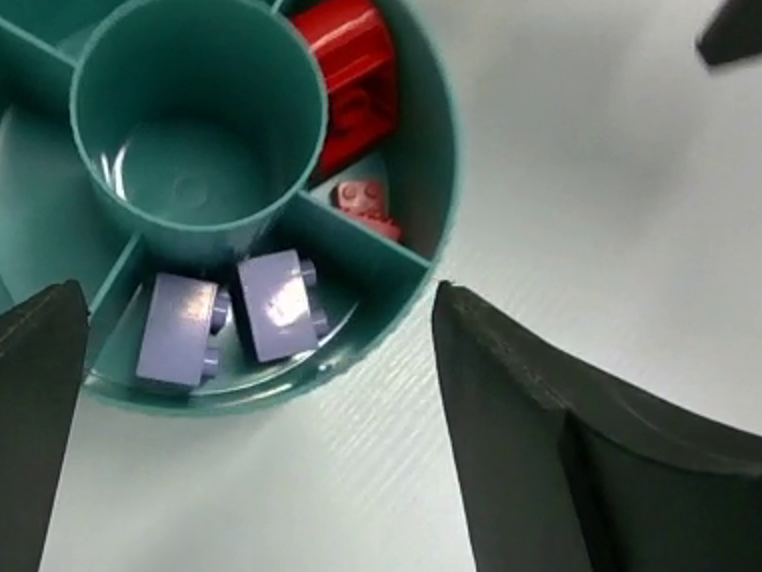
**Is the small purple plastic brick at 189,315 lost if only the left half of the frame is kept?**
no

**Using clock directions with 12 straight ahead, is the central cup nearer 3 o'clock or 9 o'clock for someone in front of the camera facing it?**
3 o'clock

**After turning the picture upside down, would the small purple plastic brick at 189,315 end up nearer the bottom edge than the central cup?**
no

